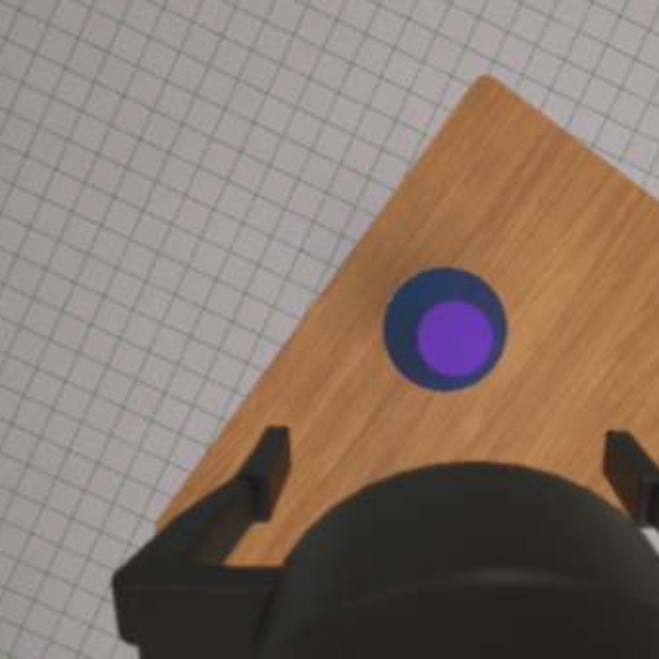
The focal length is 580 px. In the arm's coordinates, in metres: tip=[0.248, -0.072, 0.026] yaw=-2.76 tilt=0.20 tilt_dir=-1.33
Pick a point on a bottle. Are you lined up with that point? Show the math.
Bottle: at (444, 328)
Spot straight below the gripper: (424, 380)
Offset right in the image ≈ 0.006 m
Offset up in the image ≈ 0.028 m
Image right, in the arm's axes = (cos(yaw), sin(yaw)) = (cos(-2.76), sin(-2.76)) = (-0.928, -0.372)
Image up, in the arm's axes = (-sin(yaw), cos(yaw)) = (0.372, -0.928)
Move = offset right × image right + offset up × image up = 0.006 × (-0.928, -0.372) + 0.028 × (0.372, -0.928) = (0.005, -0.028) m
Target = tip + move = (0.248, -0.072) + (0.005, -0.028) = (0.253, -0.100) m
Distance to move = √(0.005² + (-0.028)²) = 0.028 m
Lined up (within 0.02 m)? 0.028 ≥ 0.02, so no
